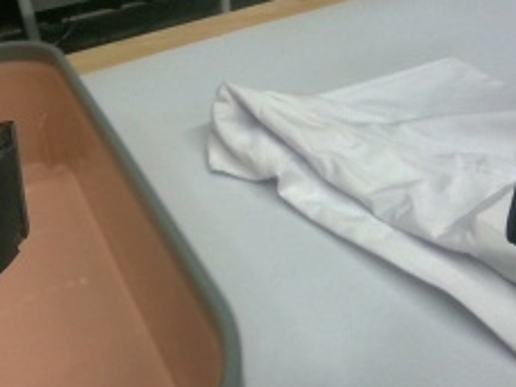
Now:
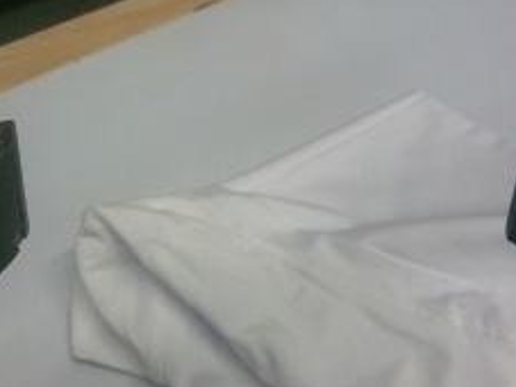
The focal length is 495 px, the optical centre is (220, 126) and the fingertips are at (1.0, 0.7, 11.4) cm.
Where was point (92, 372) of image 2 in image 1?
[222, 174]
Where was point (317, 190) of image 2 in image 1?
[370, 103]
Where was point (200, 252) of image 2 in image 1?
[291, 119]
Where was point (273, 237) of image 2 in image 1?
[340, 120]
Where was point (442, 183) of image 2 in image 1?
[462, 103]
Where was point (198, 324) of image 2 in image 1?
[290, 152]
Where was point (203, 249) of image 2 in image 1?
[293, 118]
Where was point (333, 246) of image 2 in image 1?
[380, 127]
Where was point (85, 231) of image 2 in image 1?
[218, 98]
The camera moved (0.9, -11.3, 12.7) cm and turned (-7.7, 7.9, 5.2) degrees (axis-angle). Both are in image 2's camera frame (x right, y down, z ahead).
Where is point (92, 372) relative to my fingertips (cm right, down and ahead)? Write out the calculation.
In image 1: (222, 174)
Lens distortion: small
Without the rotation = (222, 174) rotated by (7.7, -7.9, -5.2) degrees = (155, 110)
Shift in y = 110 - 372 = -262 px
Pixels from centre = 110 - 126 = -16 px
Depth = (focal length * move down - pixels from centre * move ahead) / shift = (495 * (-11.3) - (-16) * 12.7) / (-262) = (-5593.5 - (-203.2)) / (-262) = -5390.3 / (-262) = 20.6 cm
Right of the camera = (x - centre x) * depth / focal length = (92 - 220) * 20.6 / 495 = -5.3 cm
Down from the camera = (y - centre y) * depth / focal length = (372 - 126) * 20.6 / 495 = 10.2 cm
From the fingertips = (right, down, depth) - fingertips = (-5.3, 10.2, 20.6) - (1.0, 0.7, 11.4) = (-6.3, 9.5, 9.2) cm
Between the fingers? no
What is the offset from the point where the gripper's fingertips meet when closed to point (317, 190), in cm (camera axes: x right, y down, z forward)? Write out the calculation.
In image 1: (370, 103)
Lens distortion: small
Without the rotation = (370, 103) rotated by (7.7, -7.9, -5.2) degrees = (294, 27)
Shift in y = 27 - 190 = -163 px
Pixels from centre = 27 - 126 = -99 px
Depth = (focal length * move down - pixels from centre * move ahead) / shift = (495 * (-11.3) - (-99) * 12.7) / (-163) = (-5593.5 - (-1257.3)) / (-163) = -4336.2 / (-163) = 26.6 cm
Right of the camera = (x - centre x) * depth / focal length = (317 - 220) * 26.6 / 495 = 5.2 cm
Down from the camera = (y - centre y) * depth / focal length = (190 - 126) * 26.6 / 495 = 3.4 cm
From the fingertips = (right, down, depth) - fingertips = (5.2, 3.4, 26.6) - (1.0, 0.7, 11.4) = (4.2, 2.7, 15.2) cm
Between the fingers? no
